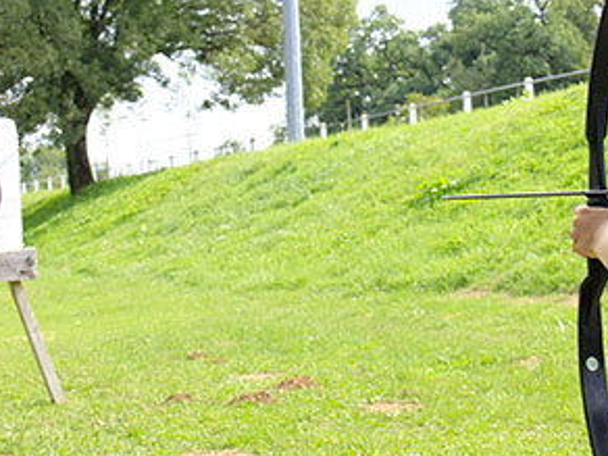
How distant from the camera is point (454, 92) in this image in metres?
53.1

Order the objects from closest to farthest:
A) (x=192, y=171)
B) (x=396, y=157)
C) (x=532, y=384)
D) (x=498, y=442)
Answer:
(x=498, y=442), (x=532, y=384), (x=396, y=157), (x=192, y=171)

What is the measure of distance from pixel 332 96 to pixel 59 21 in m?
41.2

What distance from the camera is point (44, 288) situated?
1542 cm

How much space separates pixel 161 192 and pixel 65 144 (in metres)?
4.54

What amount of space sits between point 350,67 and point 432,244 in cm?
5168

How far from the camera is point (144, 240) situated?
17894 mm

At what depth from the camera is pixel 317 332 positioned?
27.1ft

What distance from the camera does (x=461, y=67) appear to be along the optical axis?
184ft

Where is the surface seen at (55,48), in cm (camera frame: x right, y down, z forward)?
(-558, -405, 2337)

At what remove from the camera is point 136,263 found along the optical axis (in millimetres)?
16232

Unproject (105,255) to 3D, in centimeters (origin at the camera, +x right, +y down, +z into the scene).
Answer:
(-338, 45, 1790)

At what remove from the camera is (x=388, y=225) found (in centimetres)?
1218

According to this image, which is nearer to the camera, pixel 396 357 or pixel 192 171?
pixel 396 357

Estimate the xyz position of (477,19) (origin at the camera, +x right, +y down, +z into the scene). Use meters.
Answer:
(8.69, -10.41, 50.19)

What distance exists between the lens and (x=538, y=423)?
187 inches

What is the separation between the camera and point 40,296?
14329 millimetres

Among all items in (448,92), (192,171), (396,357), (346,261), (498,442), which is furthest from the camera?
(448,92)

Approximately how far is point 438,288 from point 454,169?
12.2 feet

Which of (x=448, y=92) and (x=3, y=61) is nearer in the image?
(x=3, y=61)

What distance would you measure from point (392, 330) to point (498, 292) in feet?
4.99

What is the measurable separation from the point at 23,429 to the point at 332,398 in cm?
158
